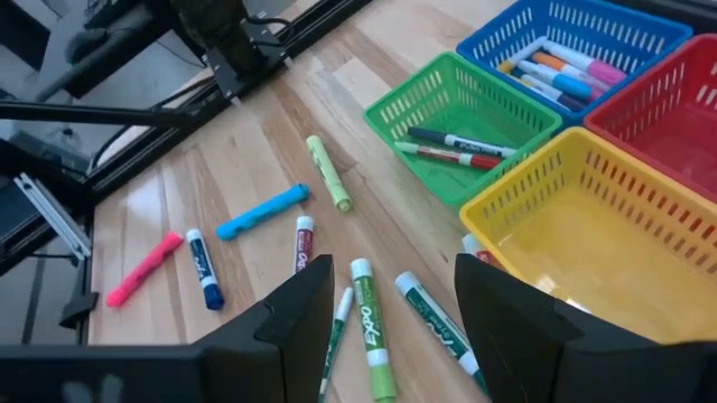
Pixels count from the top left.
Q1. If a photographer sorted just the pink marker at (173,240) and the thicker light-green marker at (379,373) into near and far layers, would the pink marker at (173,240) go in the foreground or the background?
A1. The background

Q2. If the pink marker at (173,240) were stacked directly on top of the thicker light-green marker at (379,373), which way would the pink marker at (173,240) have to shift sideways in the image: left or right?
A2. Right

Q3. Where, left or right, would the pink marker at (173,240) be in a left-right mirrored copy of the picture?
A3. Right

